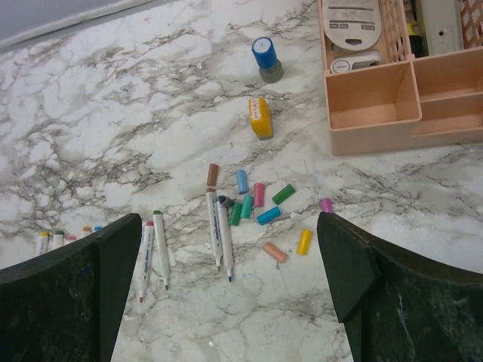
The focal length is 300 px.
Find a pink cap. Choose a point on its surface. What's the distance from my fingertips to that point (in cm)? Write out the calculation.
Where the fingertips would meet: at (229, 218), depth ≈ 14.9 cm
Pink cap: at (259, 188), depth ≈ 39.0 cm
Ahead = object depth - fingertip depth = 39.0 - 14.9 = 24.1 cm
Right of the fingertips ≈ 2.8 cm
Down from the fingertips ≈ -1.0 cm
Straight-line distance = √(ahead² + right² + down²) = √(24.1² + 2.8² + (-1.0)²) = 24.3 cm
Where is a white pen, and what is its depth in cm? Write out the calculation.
Pixel: (156, 214)
Edge pixels: (156, 210), (168, 288)
Apparent size = √((168 - 156)² + (288 - 210)²) = 79 px
Physical size ≈ 11.1 cm
Depth = focal length × physical size / apparent size = 300 × 11.1 / 79 = 42.2 cm
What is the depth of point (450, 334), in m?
0.060
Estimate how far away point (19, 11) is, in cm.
59.9
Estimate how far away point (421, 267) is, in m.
0.079
